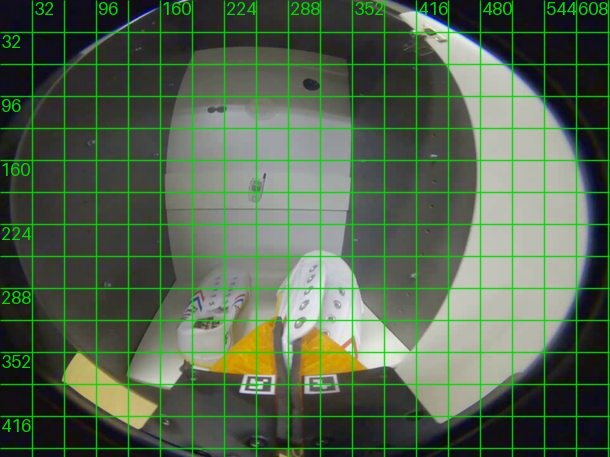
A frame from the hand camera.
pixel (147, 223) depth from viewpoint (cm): 24.2
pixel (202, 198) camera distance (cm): 33.0
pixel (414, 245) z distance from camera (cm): 22.2
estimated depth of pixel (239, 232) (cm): 36.4
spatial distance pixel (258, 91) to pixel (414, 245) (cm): 40.1
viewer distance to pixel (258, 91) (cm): 31.0
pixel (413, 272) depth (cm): 21.9
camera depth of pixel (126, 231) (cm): 18.3
